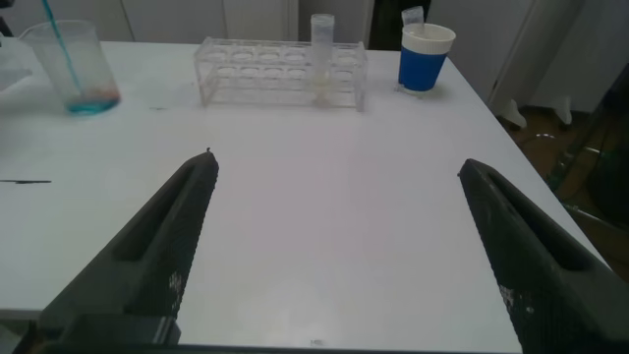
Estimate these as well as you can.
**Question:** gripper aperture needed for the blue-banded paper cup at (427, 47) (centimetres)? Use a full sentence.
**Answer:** In reality, the blue-banded paper cup at (427, 47) is 6.2 centimetres wide.

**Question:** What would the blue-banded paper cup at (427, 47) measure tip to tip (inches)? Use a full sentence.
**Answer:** Along its longest axis, the blue-banded paper cup at (427, 47) measures 4.2 inches.

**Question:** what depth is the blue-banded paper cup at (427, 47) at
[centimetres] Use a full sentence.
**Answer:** The estimated depth of the blue-banded paper cup at (427, 47) from the camera is 45.8 centimetres.

